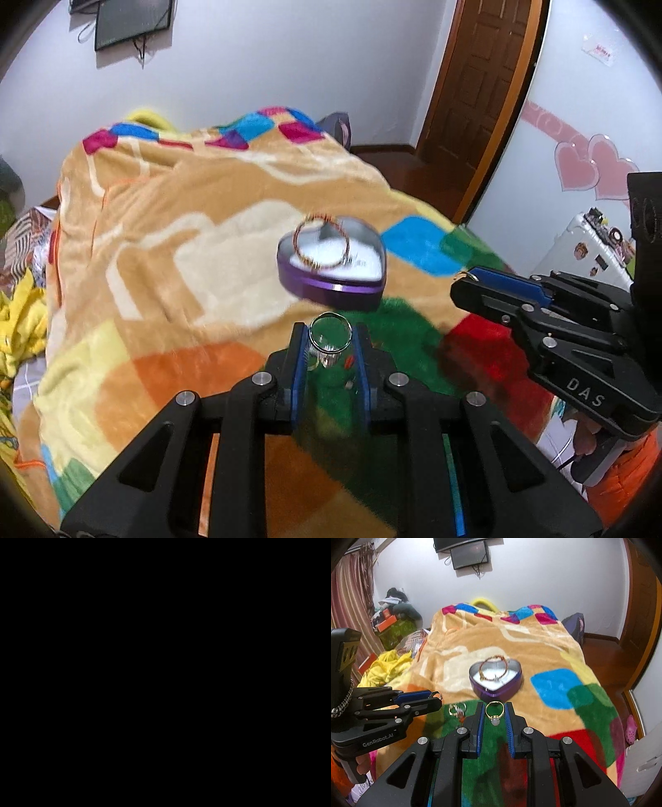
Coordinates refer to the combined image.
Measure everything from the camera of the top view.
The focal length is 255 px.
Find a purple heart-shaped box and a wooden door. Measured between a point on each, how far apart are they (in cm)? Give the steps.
Purple heart-shaped box: at (331, 285), depth ≈ 20.3 cm
Wooden door: at (477, 82), depth ≈ 126.2 cm
Difference in the image plane ≈ 172.5 cm
Depth difference = 126.2 - 20.3 = 105.9 cm
Total distance = √(difference in the image plane² + depth difference²) = √(172.5² + 105.9²) = 202.4 cm
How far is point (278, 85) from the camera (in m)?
1.179
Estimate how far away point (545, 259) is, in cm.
66.8
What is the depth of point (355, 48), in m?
1.173
